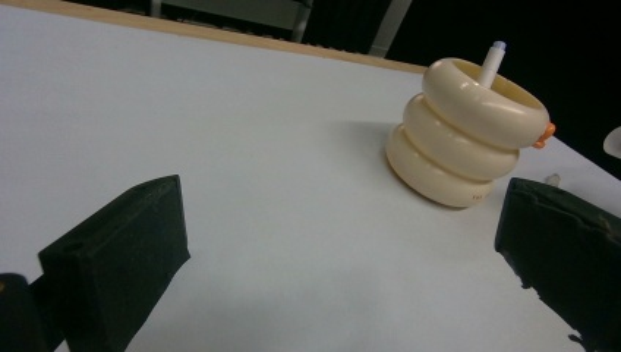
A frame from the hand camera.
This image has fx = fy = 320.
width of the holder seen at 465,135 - 10 centimetres
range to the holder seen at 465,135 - 24 centimetres
